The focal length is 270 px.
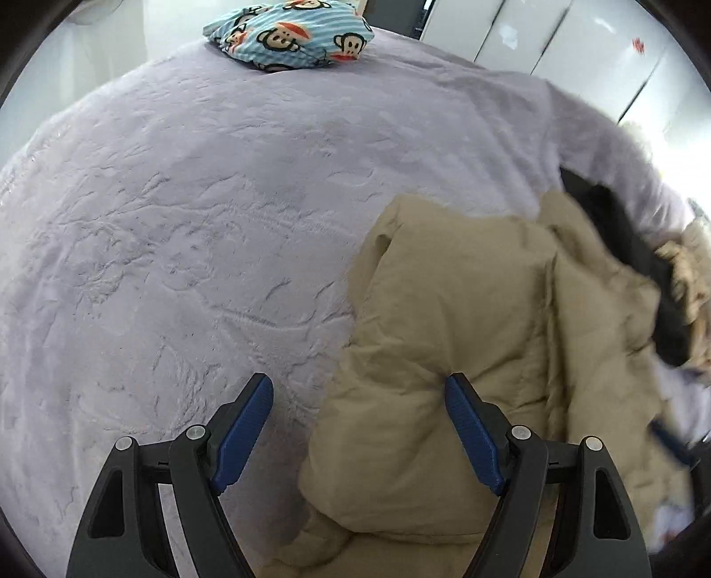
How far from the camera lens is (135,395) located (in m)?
0.100

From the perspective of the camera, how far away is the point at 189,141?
0.597 ft

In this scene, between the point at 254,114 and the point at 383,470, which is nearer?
the point at 383,470

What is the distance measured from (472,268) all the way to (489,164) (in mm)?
270

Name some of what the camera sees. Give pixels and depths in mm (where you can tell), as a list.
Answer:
- lilac blanket [177, 213]: 147 mm
- monkey-print pillow [289, 35]

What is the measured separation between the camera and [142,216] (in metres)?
0.139

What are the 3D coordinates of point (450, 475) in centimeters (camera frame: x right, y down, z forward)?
(3.7, 6.8, 8.8)

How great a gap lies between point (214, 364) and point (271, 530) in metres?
0.086

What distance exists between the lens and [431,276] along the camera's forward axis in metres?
0.120

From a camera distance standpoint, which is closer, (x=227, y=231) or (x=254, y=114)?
(x=227, y=231)

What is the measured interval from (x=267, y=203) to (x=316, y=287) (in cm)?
7.0

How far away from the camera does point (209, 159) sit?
0.175 m

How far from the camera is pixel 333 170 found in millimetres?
203

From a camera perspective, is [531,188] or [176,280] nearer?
[176,280]

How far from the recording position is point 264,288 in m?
0.143

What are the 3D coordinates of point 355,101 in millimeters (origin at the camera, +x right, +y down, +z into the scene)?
(-3, -262, 286)

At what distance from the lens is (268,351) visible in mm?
130

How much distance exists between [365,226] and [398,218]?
5.5 centimetres
